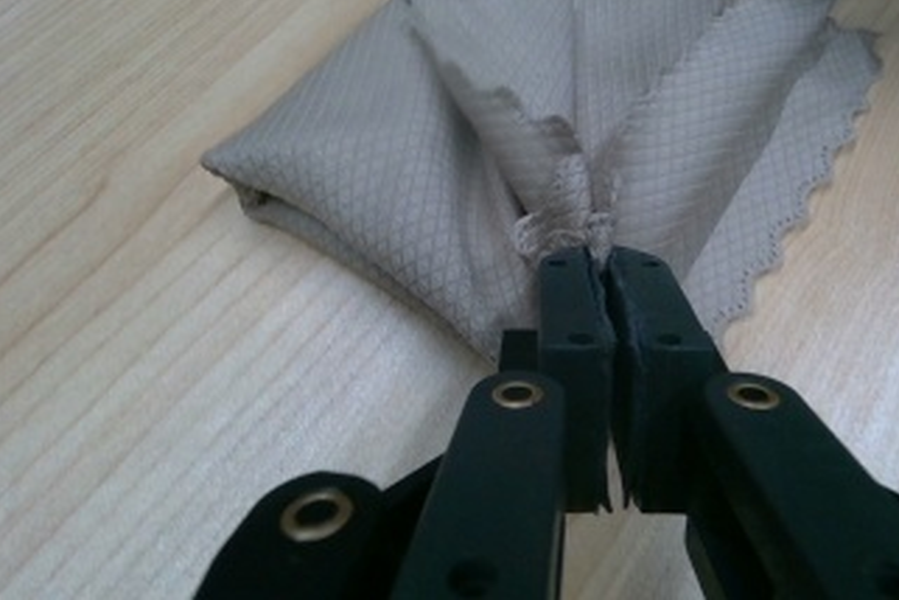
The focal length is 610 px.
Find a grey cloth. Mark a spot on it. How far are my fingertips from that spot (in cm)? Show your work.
Where the fingertips would meet: pixel (589, 304), depth ≈ 11.4 cm
Grey cloth: pixel (592, 96), depth ≈ 14.2 cm
Forward = object depth - fingertip depth = 14.2 - 11.4 = 2.8 cm
Right of the fingertips ≈ 0.3 cm
Down from the fingertips ≈ -4.7 cm
Distance = sqrt(forward^2 + right^2 + down^2) = sqrt(2.8^2 + 0.3^2 + (-4.7)^2) = 5.5 cm
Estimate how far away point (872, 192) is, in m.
0.15
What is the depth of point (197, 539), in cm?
11.1
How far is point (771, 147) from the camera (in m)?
0.15
